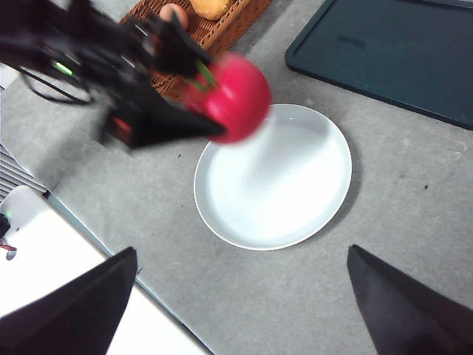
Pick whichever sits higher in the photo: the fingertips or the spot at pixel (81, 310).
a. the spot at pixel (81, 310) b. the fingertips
b
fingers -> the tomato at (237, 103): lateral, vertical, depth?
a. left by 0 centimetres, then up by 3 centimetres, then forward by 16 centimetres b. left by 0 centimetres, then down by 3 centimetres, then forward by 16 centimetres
a
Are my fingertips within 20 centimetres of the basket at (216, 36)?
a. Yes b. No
b
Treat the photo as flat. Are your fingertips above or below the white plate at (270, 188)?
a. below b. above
a
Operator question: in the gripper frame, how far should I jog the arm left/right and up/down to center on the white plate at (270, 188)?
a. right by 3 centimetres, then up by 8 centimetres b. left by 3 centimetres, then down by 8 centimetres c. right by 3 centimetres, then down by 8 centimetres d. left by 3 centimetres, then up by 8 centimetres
c
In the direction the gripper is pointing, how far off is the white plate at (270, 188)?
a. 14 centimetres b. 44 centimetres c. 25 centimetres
c
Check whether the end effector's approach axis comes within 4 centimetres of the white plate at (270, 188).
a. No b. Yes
a
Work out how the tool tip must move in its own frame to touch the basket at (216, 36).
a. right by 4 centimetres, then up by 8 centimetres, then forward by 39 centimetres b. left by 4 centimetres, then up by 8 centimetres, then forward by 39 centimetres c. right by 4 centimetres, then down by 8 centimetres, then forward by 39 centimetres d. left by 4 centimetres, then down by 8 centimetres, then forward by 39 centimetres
b
